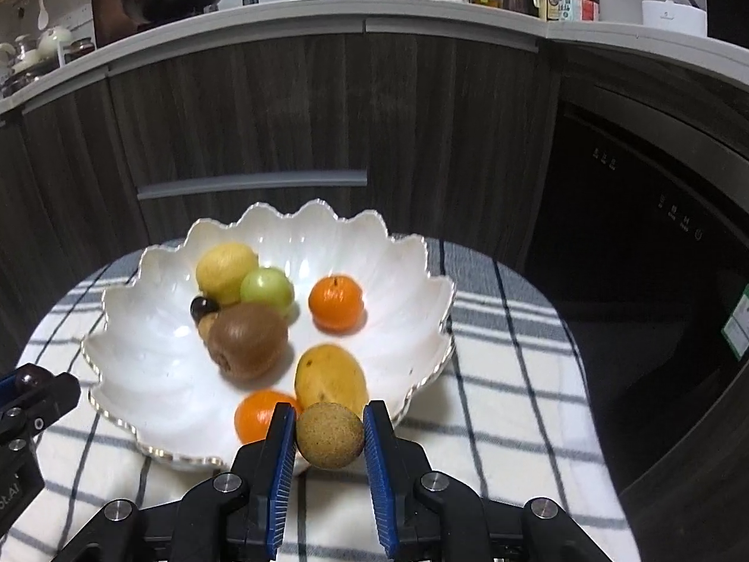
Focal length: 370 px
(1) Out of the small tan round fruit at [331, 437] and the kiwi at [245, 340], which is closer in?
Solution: It looks like the small tan round fruit is nearer.
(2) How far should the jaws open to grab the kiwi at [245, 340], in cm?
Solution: It's about 5.6 centimeters across.
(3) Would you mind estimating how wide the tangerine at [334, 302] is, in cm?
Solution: About 4.6 centimeters.
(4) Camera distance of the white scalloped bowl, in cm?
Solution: It's 27.1 centimeters away.
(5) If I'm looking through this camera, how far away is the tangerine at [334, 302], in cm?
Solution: Estimated at 29.7 centimeters.
